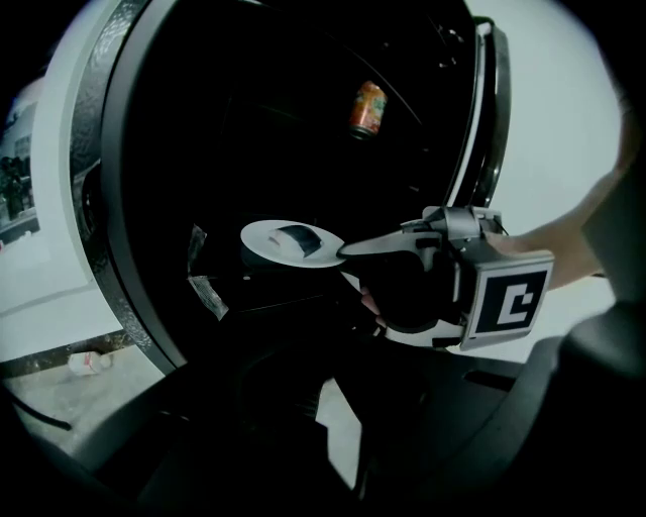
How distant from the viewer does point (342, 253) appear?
16.3 centimetres

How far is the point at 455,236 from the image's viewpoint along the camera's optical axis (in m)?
0.093

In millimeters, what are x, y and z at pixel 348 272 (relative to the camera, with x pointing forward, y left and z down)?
(164, -25, 16)

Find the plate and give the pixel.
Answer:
(264, 248)

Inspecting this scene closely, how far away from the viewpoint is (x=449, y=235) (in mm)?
95

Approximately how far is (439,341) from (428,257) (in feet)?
0.227

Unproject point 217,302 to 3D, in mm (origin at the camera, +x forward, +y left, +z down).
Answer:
(140, 116, 48)

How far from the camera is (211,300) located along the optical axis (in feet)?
0.433

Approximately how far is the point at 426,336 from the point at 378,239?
93 mm

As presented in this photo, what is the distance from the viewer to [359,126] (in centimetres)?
21.3

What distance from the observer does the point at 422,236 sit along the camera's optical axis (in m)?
0.120

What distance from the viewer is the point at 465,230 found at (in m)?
0.089

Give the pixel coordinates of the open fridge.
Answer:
[112,202]

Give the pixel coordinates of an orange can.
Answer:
(368, 109)

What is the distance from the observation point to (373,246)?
14.5 centimetres

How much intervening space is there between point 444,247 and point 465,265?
3.5cm
